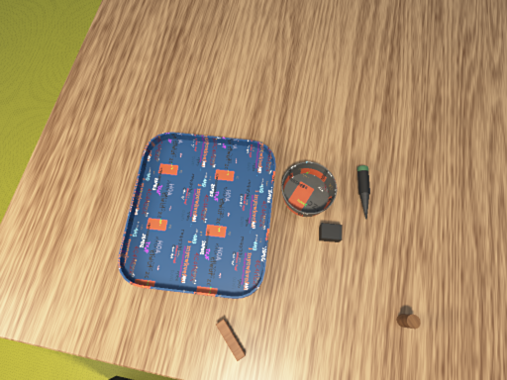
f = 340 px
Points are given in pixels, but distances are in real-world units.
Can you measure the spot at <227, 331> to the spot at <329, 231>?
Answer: 20.5 centimetres
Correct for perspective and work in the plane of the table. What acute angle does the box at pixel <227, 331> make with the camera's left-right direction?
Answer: 56°
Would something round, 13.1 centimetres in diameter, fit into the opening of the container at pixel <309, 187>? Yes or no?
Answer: no
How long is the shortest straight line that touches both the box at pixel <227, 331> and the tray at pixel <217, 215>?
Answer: 2.8 centimetres
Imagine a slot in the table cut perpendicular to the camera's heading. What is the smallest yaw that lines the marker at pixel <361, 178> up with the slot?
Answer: 88°
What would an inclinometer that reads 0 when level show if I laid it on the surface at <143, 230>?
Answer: 0°
